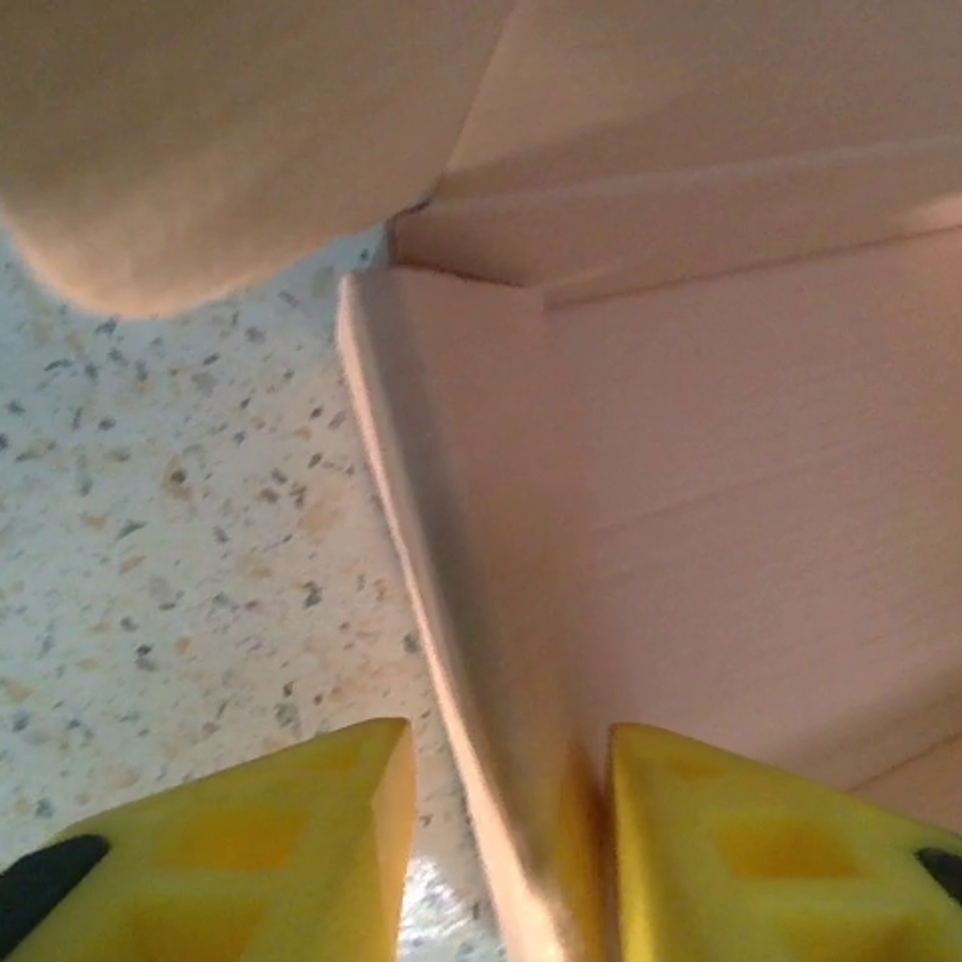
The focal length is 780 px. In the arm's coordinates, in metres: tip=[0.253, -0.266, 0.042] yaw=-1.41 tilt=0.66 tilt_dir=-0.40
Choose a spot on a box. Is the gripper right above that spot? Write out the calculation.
Box: at (742, 355)
Going straight down, the gripper lands at: (509, 766)
Offset right in the picture ≈ 0.058 m
Offset up in the picture ≈ 0.060 m
Picture right, in the arm's axes = (cos(yaw), sin(yaw)) = (cos(-1.41), sin(-1.41)) = (0.160, -0.987)
Picture up, in the arm's axes = (-sin(yaw), cos(yaw)) = (0.987, 0.160)
Move = offset right × picture right + offset up × picture up = 0.058 × (0.160, -0.987) + 0.060 × (0.987, 0.160) = (0.068, -0.048) m
Goal = tip + move = (0.253, -0.266) + (0.068, -0.048) = (0.321, -0.314) m
Distance to move = √(0.068² + (-0.048)²) = 0.083 m
Lined up (within 0.02 m)? 0.083 ≥ 0.02, so no
